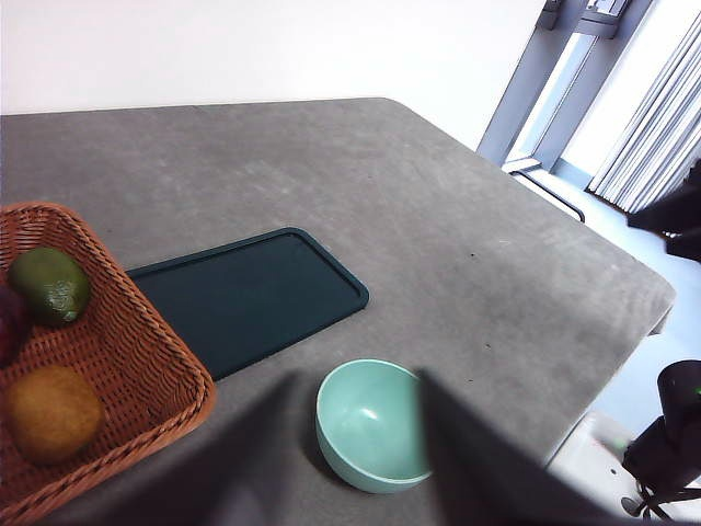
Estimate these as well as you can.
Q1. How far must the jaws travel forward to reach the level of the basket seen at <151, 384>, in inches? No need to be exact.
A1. 10 in.

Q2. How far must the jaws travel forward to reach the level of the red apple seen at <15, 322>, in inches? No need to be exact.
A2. 10 in.

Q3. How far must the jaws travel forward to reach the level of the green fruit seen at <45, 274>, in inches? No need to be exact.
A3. 11 in.

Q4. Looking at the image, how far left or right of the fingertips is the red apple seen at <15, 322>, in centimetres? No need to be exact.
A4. 27 cm to the left.

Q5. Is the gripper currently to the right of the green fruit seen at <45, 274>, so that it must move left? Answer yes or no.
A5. Yes.

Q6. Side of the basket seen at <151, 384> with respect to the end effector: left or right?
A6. Left.

